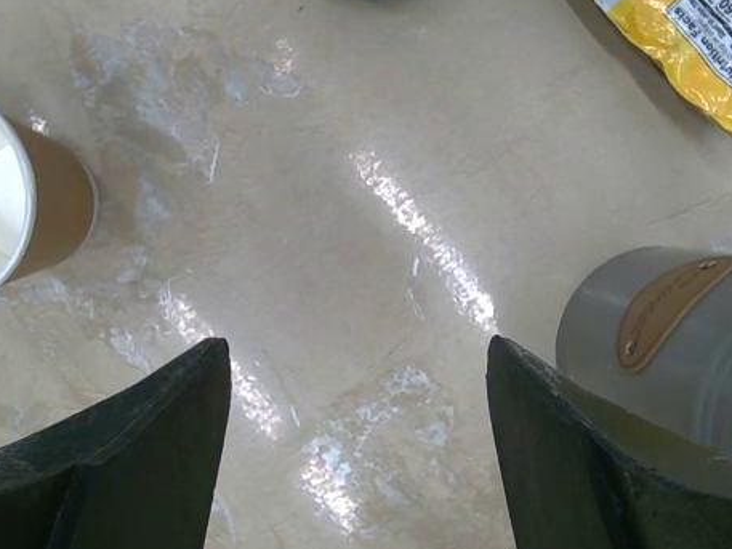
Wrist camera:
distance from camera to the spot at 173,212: 32 centimeters.
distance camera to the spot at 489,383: 15 centimeters.
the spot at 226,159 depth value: 32 centimeters.
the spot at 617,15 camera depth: 29 centimeters.
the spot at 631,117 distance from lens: 32 centimeters.
